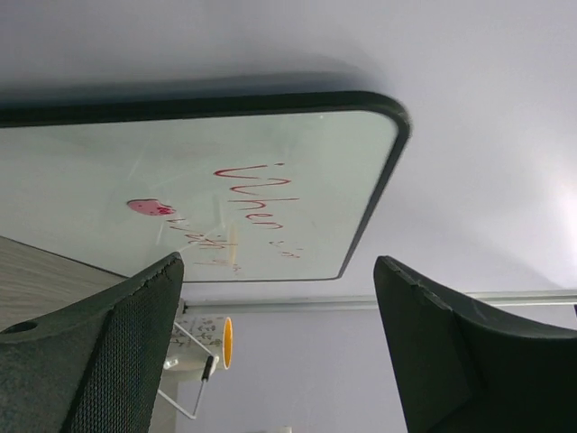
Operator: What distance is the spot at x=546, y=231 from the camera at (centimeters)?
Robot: Roughly 32.8 centimeters.
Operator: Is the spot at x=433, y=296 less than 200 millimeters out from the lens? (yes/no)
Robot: Yes.
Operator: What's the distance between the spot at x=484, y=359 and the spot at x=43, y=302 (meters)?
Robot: Roughly 0.372 meters.
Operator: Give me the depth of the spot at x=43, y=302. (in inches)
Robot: Roughly 12.8 inches.
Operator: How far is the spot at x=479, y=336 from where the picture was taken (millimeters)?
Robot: Roughly 73 millimeters.
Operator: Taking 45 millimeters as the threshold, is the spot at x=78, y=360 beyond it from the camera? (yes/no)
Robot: Yes.
